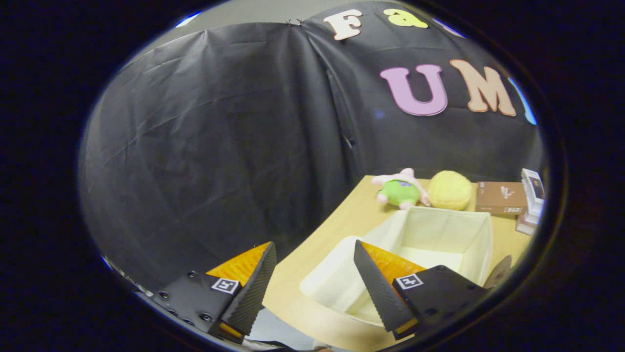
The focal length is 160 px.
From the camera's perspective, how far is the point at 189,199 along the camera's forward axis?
1.455ft

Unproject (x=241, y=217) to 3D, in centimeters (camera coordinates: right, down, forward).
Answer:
(-30.1, 16.3, 57.9)

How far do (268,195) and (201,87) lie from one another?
0.619 meters

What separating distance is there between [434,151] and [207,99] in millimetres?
1022

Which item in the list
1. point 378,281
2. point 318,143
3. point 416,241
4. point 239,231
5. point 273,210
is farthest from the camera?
point 318,143

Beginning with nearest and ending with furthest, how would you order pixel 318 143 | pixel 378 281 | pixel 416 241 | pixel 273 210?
pixel 378 281 → pixel 416 241 → pixel 273 210 → pixel 318 143

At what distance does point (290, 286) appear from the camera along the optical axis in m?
0.371

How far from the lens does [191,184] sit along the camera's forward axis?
1.465ft

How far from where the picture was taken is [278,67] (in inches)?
21.88

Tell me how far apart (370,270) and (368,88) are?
0.864 m

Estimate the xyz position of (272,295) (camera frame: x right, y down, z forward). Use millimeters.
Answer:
(-132, 384, 348)

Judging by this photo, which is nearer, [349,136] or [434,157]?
[434,157]

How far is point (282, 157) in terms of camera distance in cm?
67.7

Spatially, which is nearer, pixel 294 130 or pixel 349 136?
pixel 294 130

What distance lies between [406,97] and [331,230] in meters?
0.755

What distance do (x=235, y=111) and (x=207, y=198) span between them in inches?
15.53

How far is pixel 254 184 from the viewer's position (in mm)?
604

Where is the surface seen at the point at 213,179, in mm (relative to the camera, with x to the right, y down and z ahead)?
(-377, -13, 498)

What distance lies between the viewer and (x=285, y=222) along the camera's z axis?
2.416 ft

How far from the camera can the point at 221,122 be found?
0.487 m

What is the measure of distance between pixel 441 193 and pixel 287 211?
640 millimetres

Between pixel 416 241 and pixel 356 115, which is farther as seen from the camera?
pixel 356 115

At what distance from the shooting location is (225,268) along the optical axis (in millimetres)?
84
